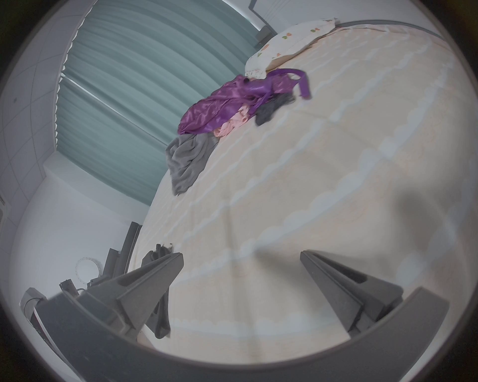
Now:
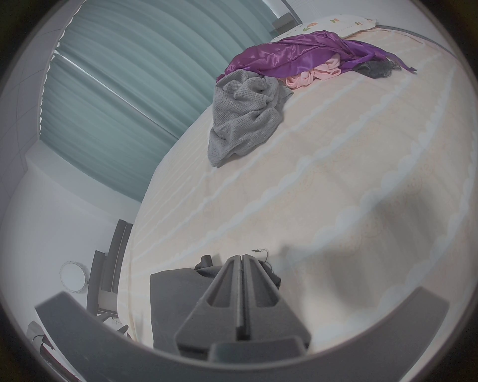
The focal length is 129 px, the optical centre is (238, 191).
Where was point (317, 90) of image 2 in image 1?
[226, 141]
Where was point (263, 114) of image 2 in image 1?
[186, 170]
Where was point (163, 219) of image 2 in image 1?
[155, 225]
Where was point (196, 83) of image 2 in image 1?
[191, 104]
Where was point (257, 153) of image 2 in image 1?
[187, 192]
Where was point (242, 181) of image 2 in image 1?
[178, 209]
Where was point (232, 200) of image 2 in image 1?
[173, 219]
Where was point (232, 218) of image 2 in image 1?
[170, 228]
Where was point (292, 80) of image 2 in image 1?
[218, 131]
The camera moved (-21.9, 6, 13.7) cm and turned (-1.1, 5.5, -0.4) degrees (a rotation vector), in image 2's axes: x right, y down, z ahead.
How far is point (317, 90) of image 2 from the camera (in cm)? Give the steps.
In image 1: (226, 141)
Lens distortion: too large to triangulate
Depth ≈ 19.0 cm
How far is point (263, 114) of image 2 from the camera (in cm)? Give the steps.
In image 1: (186, 170)
Lens distortion: too large to triangulate
Depth ≈ 19.2 cm
